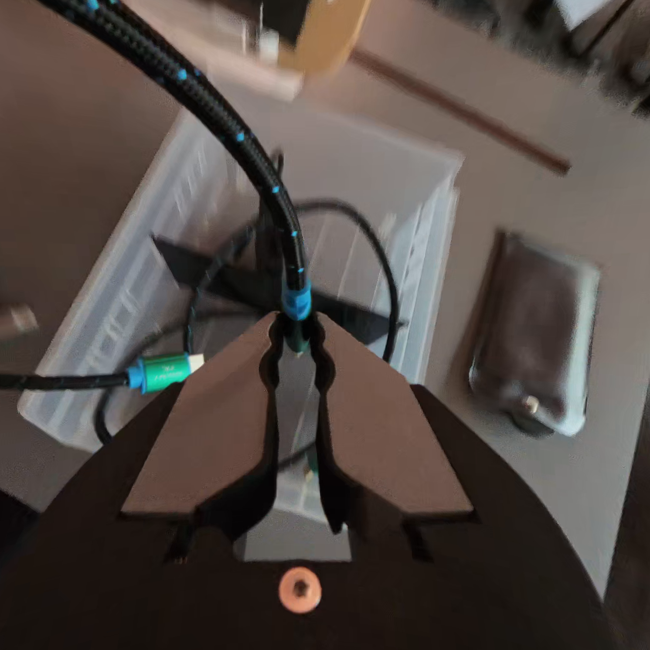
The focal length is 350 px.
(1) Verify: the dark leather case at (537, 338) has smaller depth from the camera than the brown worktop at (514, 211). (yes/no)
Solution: yes
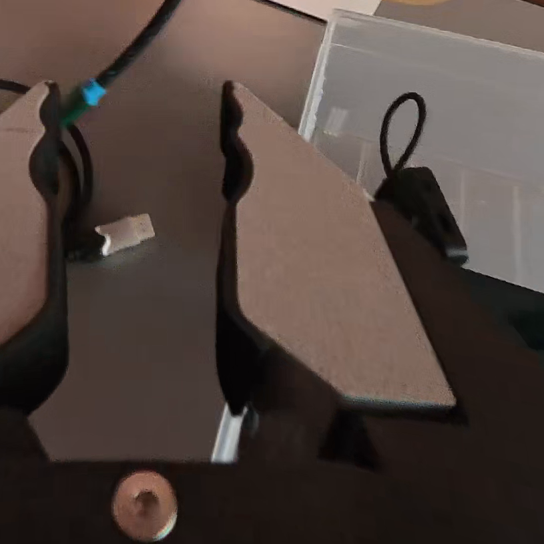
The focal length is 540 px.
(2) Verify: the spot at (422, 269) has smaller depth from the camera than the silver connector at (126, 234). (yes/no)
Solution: yes
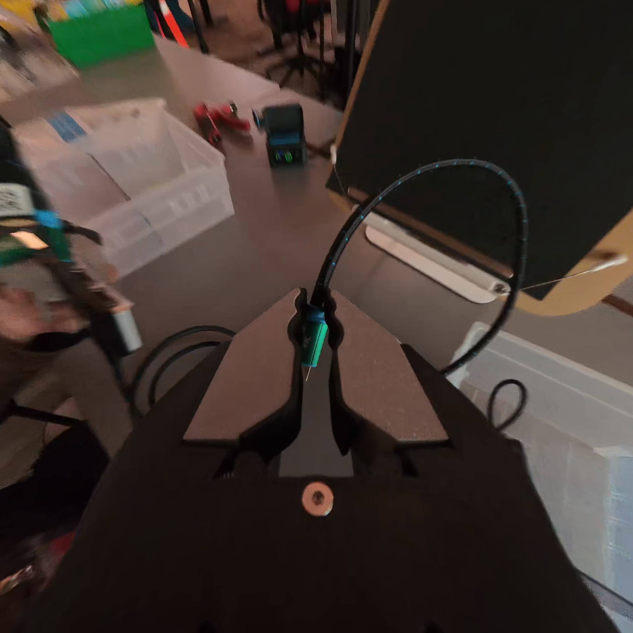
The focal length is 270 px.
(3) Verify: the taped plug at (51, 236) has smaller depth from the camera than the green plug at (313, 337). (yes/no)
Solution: no
